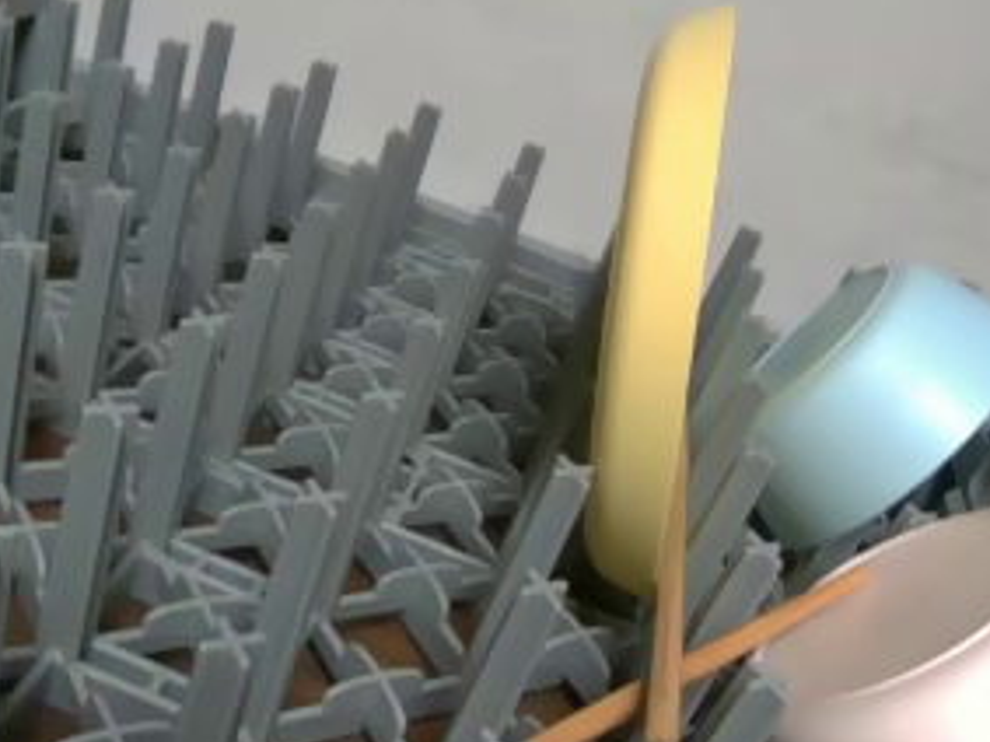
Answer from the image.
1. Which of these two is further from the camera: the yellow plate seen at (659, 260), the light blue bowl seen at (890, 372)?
The light blue bowl is further away.
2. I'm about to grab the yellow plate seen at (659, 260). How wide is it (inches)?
Best guess: 0.8 in.
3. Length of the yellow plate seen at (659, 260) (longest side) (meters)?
That's around 0.155 m.
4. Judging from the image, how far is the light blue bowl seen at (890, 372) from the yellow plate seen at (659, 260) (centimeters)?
Just about 14.6 cm.
